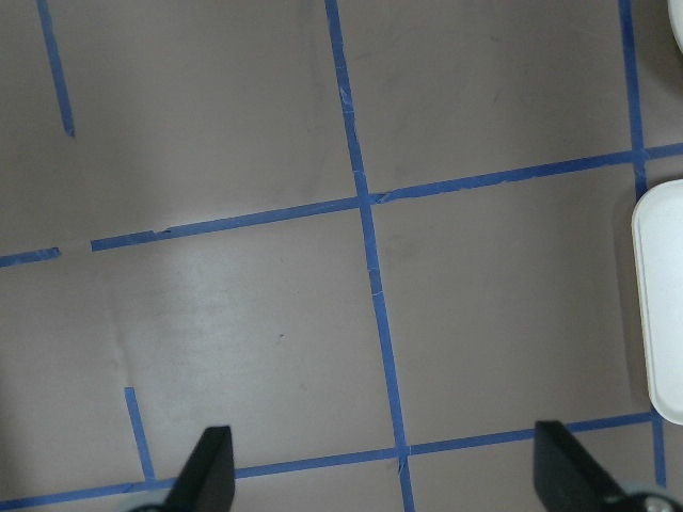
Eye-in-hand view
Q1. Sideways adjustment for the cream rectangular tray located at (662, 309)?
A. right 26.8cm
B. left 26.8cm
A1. A

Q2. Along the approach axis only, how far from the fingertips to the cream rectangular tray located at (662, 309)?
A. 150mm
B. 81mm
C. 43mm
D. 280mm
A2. D

